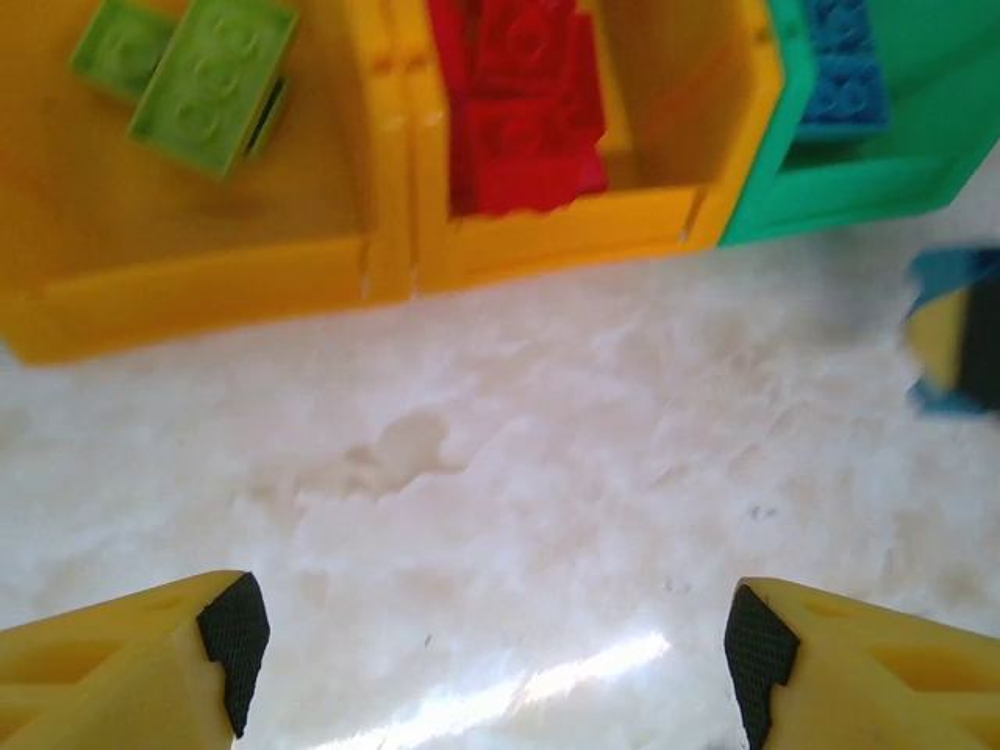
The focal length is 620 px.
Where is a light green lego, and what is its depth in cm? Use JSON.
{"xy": [207, 97], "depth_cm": 19.9}
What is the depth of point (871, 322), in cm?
29.4
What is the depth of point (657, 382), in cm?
26.4
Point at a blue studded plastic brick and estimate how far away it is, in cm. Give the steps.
Location: (849, 105)
Edges: (843, 57), (843, 139)
Apparent span = 139 - 57 = 82 px
True span: about 3.5 cm
Distance = focal length * true span / apparent span = 620 * 3.5 / 82 = 26.5 cm
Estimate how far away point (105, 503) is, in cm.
21.0
